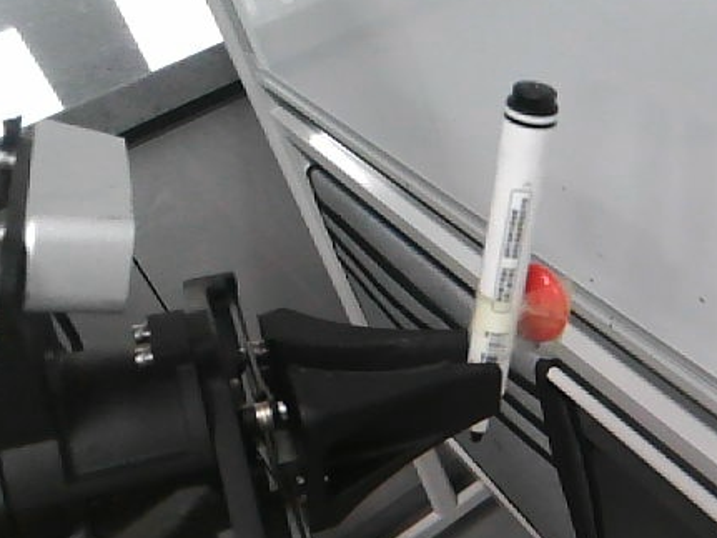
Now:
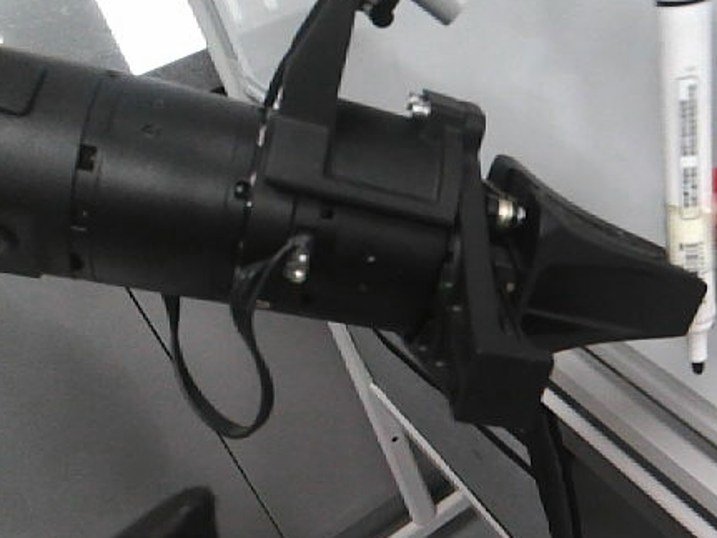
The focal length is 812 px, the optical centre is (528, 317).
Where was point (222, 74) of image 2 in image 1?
[239, 68]
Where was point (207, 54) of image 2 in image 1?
[223, 48]
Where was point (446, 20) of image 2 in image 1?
moved
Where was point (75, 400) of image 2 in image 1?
hidden
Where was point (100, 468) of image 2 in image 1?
hidden
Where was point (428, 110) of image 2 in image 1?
moved
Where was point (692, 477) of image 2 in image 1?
[716, 466]
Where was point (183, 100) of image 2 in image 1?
moved
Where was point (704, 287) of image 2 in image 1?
moved
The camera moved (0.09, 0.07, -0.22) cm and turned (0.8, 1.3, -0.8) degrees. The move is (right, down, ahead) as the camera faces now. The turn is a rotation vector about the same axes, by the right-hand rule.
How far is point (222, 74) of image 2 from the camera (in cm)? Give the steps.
Same point in image 1: (239, 68)
Lens distortion: small
With the camera's turn undone = (239, 68) rotated by (-0.8, -1.3, 0.8) degrees = (223, 74)
Shift in x = 223 - 222 = 1 px, too small to triangulate
Estimated depth ≈ 80.9 cm
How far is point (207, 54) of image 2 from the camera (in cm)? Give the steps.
Same point in image 1: (223, 48)
Lens distortion: small
With the camera's turn undone = (223, 48) rotated by (-0.8, -1.3, 0.8) degrees = (207, 54)
Shift in x = 207 - 207 = 0 px, too small to triangulate
Estimated depth ≈ 84.5 cm
